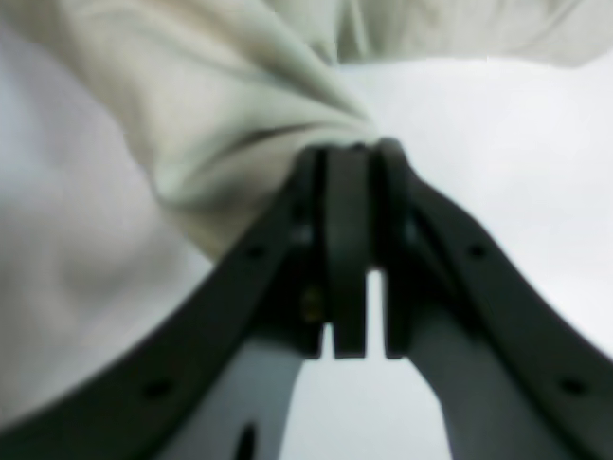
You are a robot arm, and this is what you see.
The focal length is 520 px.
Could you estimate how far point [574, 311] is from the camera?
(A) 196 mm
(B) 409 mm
(A) 196 mm
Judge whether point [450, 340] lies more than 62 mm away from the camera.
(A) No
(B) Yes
(B) Yes
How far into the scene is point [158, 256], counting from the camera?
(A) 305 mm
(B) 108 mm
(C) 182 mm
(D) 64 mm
(C) 182 mm
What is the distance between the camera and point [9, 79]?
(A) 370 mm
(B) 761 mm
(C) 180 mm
(C) 180 mm
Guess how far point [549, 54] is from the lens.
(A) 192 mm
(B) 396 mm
(A) 192 mm
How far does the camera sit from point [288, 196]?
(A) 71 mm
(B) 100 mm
(B) 100 mm
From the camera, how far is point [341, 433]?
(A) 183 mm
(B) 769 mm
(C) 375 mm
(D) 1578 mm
(A) 183 mm
